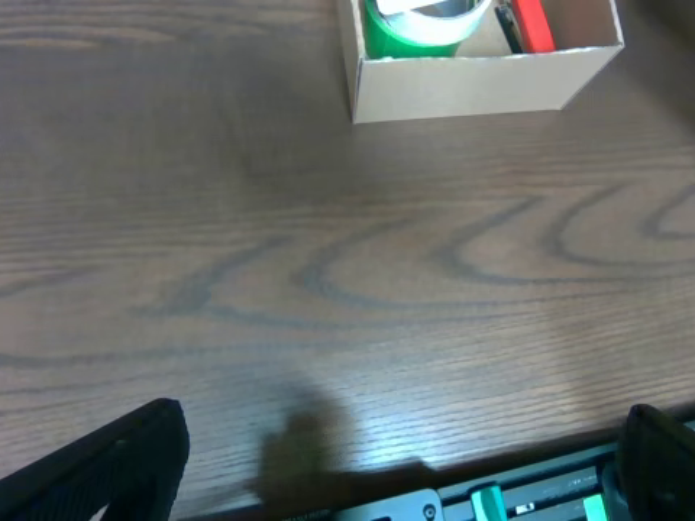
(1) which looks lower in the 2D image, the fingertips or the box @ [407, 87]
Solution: The fingertips.
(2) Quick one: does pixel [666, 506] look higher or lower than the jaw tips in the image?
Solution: Lower.
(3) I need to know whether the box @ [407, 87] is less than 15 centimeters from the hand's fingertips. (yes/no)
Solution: No.
